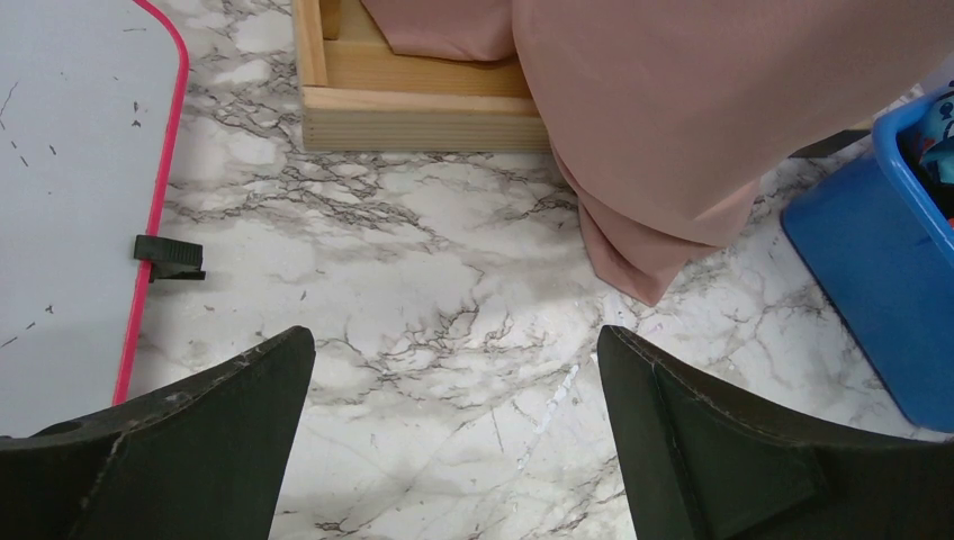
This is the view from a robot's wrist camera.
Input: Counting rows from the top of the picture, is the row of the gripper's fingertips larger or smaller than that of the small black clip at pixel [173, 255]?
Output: Larger.
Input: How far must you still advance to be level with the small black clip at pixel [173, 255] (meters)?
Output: 0.093 meters.
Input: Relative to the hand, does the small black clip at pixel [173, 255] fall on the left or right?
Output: Left.
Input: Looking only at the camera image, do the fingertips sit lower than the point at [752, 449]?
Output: No.
